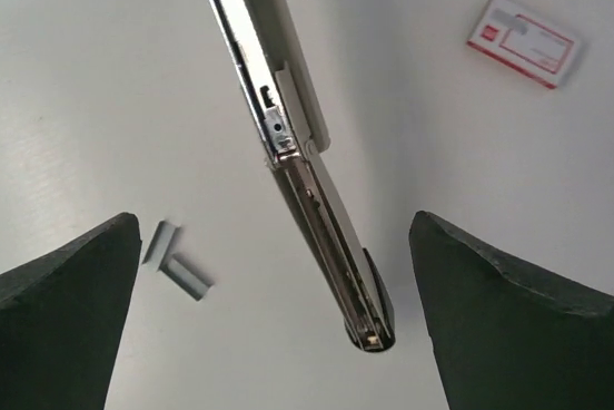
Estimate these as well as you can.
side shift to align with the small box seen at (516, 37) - 16.7 centimeters right.
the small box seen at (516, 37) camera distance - 33.0 centimeters.
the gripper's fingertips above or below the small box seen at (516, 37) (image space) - Below.
